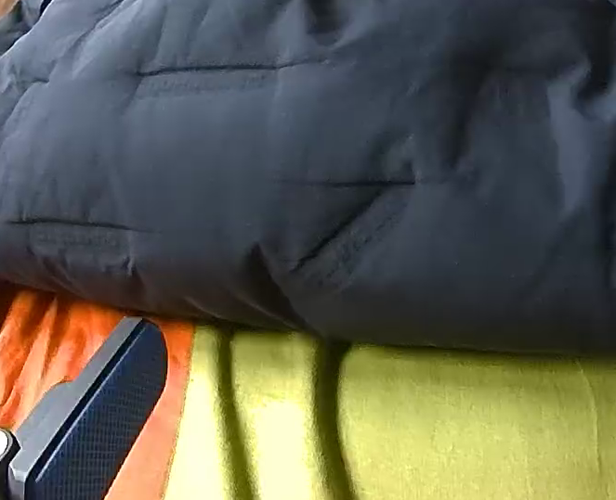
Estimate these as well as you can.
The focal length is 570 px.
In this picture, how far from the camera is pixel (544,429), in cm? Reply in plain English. Pixel (544,429) is at a depth of 18.8 centimetres.
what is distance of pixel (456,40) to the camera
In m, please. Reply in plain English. Pixel (456,40) has a depth from the camera of 0.186 metres.
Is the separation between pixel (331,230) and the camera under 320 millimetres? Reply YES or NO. YES.
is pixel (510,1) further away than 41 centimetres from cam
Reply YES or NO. NO.
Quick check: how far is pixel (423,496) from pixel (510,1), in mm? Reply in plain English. Pixel (423,496) and pixel (510,1) sit about 190 millimetres from each other.
